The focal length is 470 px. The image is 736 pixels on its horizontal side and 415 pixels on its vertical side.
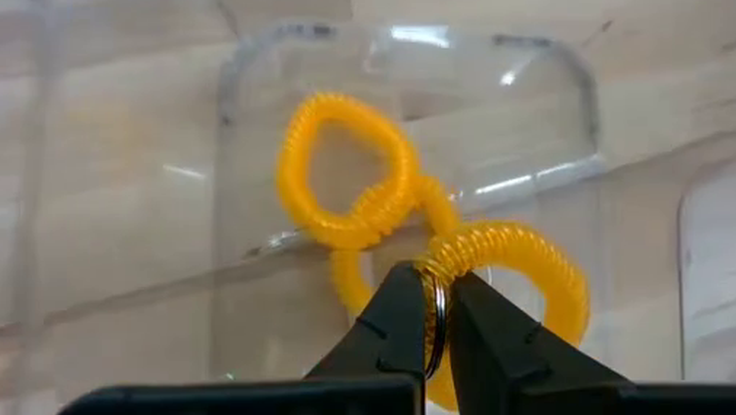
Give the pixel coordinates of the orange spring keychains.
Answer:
(408, 252)

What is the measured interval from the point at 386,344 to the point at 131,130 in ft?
0.489

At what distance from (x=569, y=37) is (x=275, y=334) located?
0.169 meters

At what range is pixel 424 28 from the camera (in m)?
0.191

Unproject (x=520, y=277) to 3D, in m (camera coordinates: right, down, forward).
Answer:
(0.059, 0.027, 0.180)

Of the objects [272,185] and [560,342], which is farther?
[272,185]

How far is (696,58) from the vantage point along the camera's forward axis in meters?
0.197

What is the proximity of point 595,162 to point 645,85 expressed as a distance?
0.141 feet

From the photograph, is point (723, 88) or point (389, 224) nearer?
point (389, 224)

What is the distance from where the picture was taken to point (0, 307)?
0.550 ft

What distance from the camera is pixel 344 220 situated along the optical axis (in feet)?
0.518

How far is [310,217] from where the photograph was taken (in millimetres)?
157

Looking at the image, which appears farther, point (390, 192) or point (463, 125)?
point (463, 125)

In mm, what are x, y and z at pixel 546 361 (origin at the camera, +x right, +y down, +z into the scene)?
(24, 21, 63)

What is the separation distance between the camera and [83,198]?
17.4cm

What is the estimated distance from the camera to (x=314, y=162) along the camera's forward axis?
0.180m

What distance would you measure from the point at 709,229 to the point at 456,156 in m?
0.112

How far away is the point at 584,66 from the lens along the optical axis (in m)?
0.194
